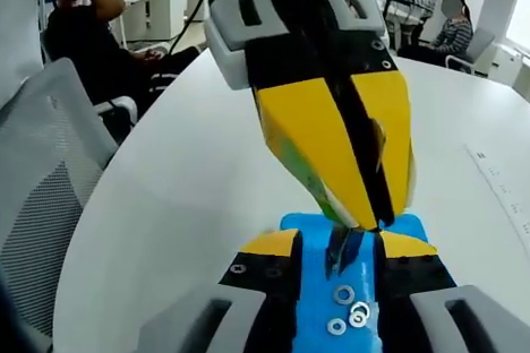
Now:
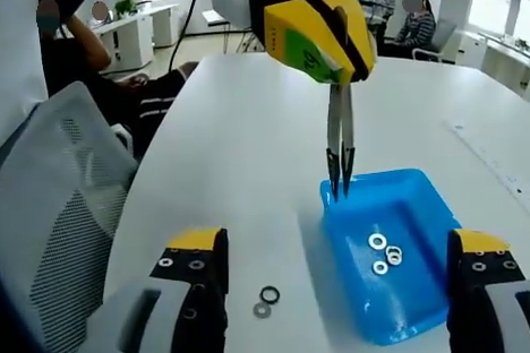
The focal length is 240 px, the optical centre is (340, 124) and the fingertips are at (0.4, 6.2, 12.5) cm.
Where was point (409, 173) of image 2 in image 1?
[405, 219]
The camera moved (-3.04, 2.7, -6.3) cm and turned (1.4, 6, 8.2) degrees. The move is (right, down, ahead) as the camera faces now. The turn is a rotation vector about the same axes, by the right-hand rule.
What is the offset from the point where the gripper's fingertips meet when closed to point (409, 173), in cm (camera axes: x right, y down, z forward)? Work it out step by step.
In image 1: (405, 219)
Lens distortion: too large to triangulate
Estimated depth: about 26.5 cm
Right of the camera: about 8.0 cm
Down from the camera: about 5.6 cm
From the fingertips = (right, down, depth) - fingertips = (8.0, 5.6, 26.5) - (0.4, 6.2, 12.5) = (7.6, -0.6, 14.0) cm
Between the fingers? no
